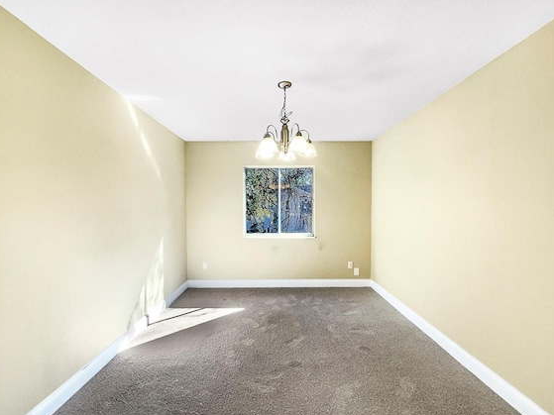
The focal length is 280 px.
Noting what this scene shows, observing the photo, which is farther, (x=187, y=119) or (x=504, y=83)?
(x=187, y=119)

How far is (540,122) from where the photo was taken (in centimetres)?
179

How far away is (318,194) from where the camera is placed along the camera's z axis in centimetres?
476

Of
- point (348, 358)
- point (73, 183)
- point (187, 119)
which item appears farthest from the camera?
point (187, 119)

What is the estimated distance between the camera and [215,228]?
4.79 metres

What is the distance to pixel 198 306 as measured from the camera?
12.8ft

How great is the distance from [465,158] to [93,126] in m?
3.17

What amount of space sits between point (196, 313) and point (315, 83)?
3039 mm

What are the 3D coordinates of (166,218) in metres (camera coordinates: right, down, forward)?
(-1.54, 0.15, 3.92)

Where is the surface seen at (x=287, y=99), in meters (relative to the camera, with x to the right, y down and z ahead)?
(0.11, -1.07, 2.86)

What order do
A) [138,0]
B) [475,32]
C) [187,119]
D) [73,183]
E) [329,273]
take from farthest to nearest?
[329,273], [187,119], [73,183], [475,32], [138,0]

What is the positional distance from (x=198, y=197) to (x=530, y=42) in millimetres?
4241

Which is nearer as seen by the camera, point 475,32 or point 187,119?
point 475,32

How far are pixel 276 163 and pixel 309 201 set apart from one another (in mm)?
855

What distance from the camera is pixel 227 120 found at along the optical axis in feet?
11.7

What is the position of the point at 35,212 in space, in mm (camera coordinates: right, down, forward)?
(-1518, 33, 1770)

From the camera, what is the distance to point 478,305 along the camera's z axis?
2.29m

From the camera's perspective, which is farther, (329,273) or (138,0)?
(329,273)

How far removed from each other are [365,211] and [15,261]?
4.38 metres

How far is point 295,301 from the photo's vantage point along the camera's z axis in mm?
4062

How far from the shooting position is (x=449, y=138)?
2714 millimetres

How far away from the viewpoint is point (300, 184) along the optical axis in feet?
16.0

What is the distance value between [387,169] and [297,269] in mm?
2129
